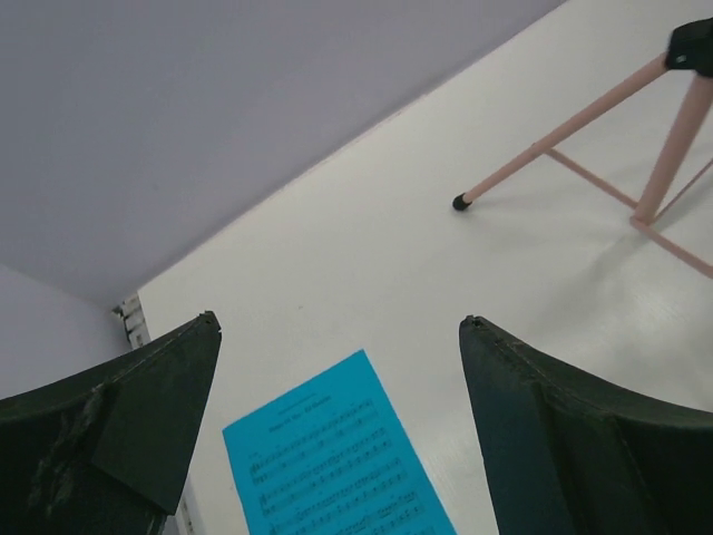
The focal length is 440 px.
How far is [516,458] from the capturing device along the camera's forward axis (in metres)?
0.101

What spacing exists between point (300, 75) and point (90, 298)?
47.1 centimetres

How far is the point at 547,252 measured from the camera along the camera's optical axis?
20.65 inches

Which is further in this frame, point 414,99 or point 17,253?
point 414,99

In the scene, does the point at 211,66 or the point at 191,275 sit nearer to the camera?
the point at 211,66

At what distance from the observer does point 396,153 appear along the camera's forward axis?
0.664 metres

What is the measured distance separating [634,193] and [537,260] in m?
0.143

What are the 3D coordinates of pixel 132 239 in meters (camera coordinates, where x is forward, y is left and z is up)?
(0.646, 0.339, 0.050)

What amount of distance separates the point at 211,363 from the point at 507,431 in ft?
0.305

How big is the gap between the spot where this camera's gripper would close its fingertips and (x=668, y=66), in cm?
31.9

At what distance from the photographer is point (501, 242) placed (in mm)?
548

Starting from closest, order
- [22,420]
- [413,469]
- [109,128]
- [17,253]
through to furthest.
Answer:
[22,420] < [413,469] < [109,128] < [17,253]

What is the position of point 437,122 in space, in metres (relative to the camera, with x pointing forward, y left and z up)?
(0.666, -0.119, 0.231)

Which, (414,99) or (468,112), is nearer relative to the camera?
(468,112)

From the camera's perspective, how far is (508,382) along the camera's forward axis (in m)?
0.105

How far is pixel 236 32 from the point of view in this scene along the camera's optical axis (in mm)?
509

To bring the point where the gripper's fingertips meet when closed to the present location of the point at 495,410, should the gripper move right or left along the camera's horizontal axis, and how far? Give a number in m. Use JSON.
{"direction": "right", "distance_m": 0.042}

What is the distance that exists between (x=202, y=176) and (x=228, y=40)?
19.3 centimetres

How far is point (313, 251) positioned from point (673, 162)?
43.0 centimetres

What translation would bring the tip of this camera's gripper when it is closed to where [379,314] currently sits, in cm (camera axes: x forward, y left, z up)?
(40.7, -3.2, -3.5)

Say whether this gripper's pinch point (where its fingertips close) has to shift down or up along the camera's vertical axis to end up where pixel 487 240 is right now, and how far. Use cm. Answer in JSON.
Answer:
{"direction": "up", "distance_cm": 6.0}

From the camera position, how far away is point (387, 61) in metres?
0.632

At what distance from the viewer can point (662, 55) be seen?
306 millimetres

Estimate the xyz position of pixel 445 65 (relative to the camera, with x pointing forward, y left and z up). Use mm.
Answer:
(684, -135, 327)

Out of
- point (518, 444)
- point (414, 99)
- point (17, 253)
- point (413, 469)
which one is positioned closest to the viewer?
point (518, 444)

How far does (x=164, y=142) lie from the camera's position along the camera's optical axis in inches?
22.18

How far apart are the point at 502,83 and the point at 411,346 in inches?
16.93
